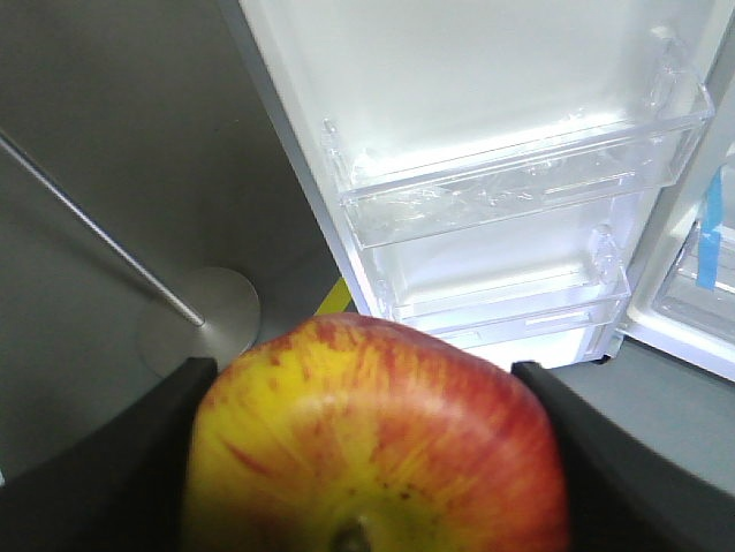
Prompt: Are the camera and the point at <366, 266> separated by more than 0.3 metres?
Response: Yes.

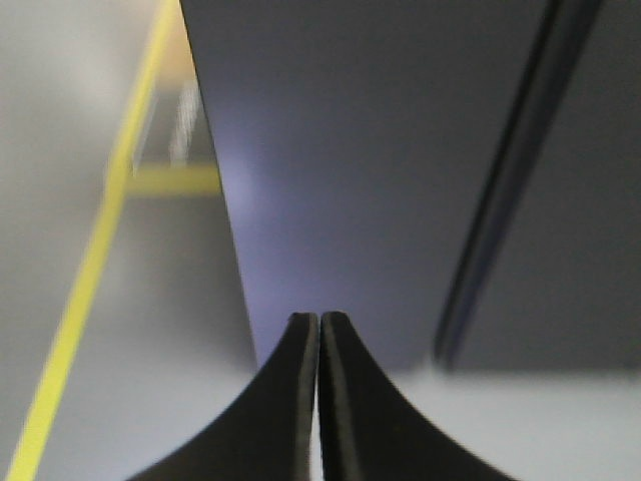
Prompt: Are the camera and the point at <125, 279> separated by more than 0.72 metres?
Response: Yes.

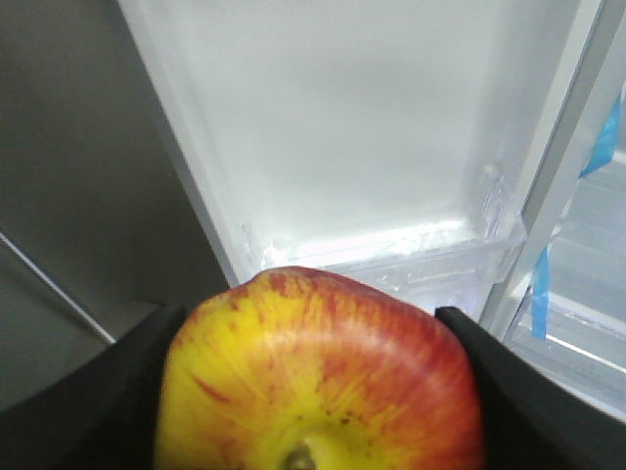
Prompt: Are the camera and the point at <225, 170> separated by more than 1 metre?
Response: No.

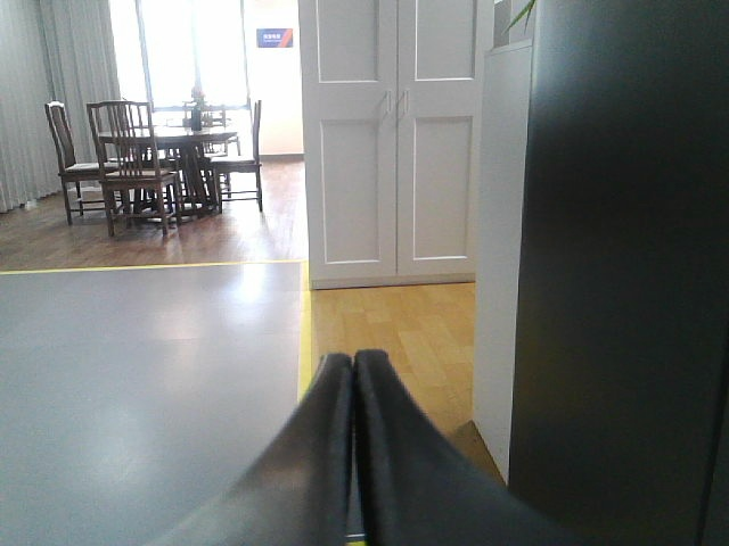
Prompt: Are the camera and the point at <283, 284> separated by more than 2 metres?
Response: Yes.

